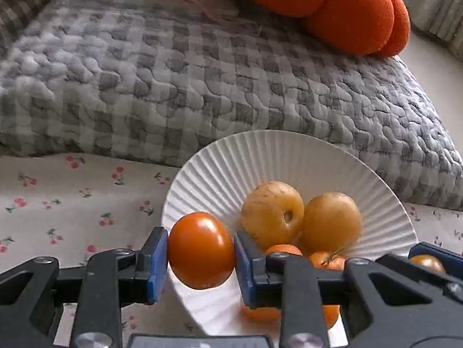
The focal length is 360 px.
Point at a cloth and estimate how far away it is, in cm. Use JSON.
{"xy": [118, 76], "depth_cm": 30.0}
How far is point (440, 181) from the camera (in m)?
0.340
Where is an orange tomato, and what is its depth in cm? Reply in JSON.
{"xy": [201, 252], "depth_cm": 13.6}
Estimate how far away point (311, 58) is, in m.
0.377
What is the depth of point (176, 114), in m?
0.304
